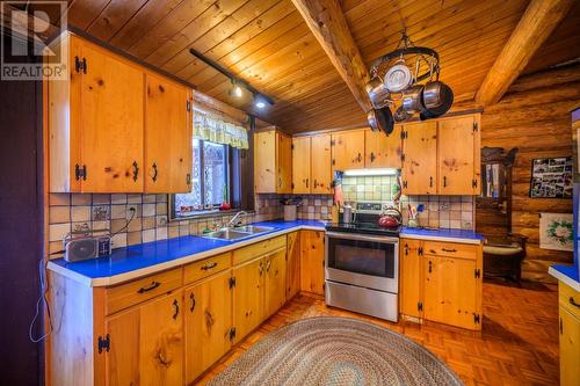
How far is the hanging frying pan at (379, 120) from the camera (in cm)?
233.0
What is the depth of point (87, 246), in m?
1.497
